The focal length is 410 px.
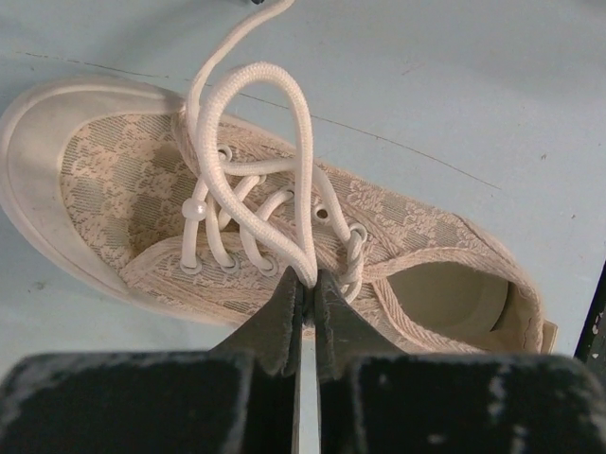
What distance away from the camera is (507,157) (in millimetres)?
244

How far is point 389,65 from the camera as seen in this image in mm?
225

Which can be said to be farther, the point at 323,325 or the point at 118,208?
the point at 118,208

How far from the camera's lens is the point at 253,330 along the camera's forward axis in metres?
0.089

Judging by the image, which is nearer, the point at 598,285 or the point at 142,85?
the point at 142,85

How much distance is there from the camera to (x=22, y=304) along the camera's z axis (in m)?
0.203

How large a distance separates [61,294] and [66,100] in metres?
0.101

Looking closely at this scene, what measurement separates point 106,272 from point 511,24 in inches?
10.09

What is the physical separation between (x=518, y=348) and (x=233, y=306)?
12.1 centimetres

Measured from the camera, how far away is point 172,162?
176 mm

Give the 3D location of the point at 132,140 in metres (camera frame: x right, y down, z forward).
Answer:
(-0.068, -0.035, 0.165)

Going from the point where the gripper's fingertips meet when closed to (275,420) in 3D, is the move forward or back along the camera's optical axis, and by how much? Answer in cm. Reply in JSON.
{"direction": "back", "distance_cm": 9.5}

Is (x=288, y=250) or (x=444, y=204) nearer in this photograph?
(x=288, y=250)

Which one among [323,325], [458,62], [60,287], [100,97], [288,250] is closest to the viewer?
[323,325]

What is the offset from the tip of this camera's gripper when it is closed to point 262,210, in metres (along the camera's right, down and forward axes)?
(-0.018, -0.025, 0.010)

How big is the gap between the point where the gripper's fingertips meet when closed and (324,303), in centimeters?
4.3

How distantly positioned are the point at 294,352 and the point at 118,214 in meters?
0.120

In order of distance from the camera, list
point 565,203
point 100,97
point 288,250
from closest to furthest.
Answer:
1. point 288,250
2. point 100,97
3. point 565,203

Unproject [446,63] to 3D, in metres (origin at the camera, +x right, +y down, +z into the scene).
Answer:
(0.083, -0.094, 0.231)

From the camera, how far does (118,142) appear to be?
0.537 feet

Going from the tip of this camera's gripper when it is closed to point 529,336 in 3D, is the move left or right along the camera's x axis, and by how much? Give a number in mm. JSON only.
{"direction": "right", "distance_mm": 91}

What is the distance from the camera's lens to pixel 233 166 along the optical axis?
164 millimetres

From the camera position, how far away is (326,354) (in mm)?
76

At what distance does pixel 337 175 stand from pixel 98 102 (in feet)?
0.314

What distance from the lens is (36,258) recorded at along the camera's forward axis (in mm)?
202

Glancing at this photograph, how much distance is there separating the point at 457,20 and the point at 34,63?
8.77 inches

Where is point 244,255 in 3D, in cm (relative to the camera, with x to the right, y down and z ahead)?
(-2.3, 1.2, 16.3)
